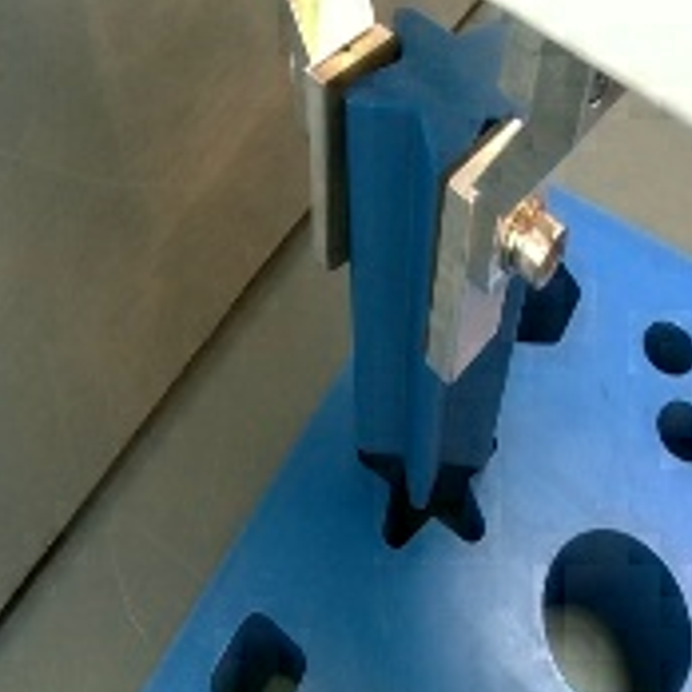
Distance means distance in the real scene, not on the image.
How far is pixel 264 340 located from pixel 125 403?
2.60 inches

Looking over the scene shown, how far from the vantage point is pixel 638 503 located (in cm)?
19.4

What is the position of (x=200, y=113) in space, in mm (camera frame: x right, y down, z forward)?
(-65, -78, 290)

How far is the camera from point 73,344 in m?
0.253

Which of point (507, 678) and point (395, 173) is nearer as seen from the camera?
point (395, 173)

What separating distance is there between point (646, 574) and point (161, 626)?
0.569ft

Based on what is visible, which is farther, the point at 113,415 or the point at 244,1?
the point at 244,1

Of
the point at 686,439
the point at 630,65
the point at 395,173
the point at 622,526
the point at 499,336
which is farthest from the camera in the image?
the point at 686,439

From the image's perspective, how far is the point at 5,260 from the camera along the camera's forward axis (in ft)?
0.790

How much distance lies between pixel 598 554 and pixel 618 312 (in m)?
0.071

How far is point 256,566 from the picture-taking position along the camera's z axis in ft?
0.628

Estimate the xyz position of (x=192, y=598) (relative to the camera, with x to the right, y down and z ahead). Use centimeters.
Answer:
(-5.9, 7.4, 23.8)

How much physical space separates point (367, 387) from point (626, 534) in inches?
3.56

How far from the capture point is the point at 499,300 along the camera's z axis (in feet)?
0.434

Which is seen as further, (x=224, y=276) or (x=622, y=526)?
(x=224, y=276)

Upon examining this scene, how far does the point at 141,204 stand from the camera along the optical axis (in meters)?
0.272

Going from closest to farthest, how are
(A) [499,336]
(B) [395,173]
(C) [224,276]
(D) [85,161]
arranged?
(B) [395,173] → (A) [499,336] → (D) [85,161] → (C) [224,276]

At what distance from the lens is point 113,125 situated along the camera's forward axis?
26.7 centimetres

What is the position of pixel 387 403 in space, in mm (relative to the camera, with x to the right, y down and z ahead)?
(12, 13, 177)

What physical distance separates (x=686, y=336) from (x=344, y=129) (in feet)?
0.510

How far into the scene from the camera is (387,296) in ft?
0.510

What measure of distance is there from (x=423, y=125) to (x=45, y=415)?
0.187 m

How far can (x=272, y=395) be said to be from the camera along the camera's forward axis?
28.0 cm
